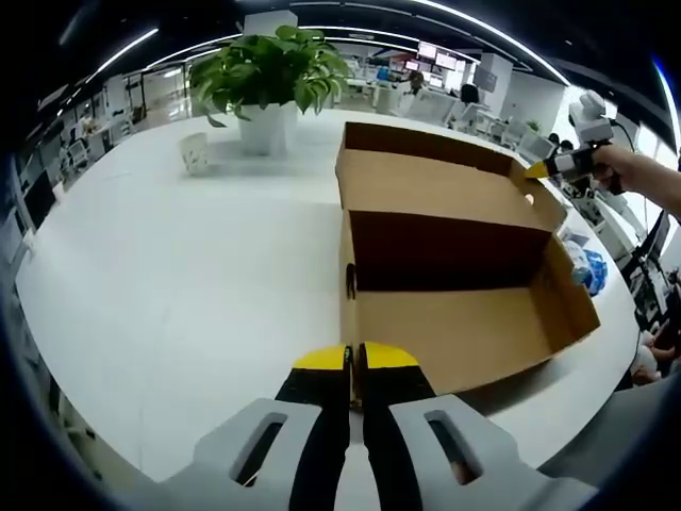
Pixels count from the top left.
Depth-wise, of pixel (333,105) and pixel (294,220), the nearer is pixel (294,220).
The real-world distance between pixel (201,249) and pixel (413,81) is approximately 2278 millimeters.
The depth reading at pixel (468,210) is 224 millimeters.
